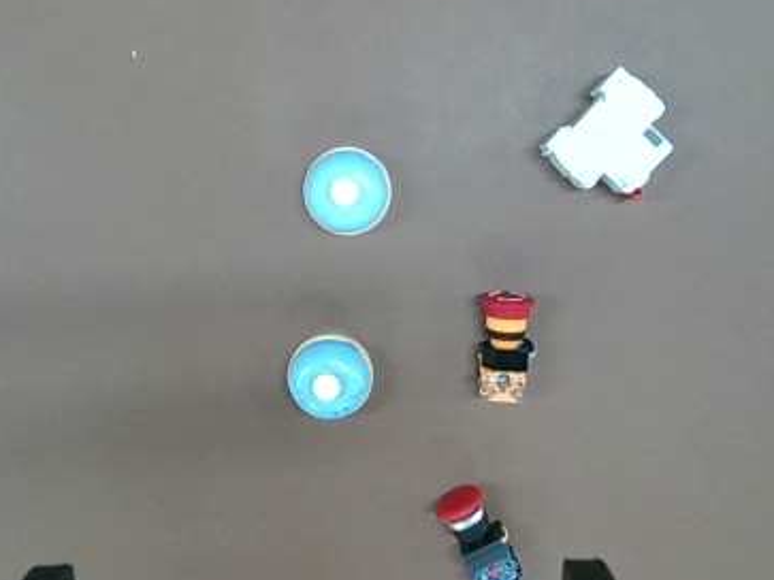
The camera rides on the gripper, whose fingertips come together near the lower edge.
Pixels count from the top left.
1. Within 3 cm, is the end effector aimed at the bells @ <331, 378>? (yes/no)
No.
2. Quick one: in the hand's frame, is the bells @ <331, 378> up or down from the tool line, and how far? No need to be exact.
Move the gripper 0.06 m down.
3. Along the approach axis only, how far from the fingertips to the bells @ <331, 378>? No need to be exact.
Around 0.42 m to go.
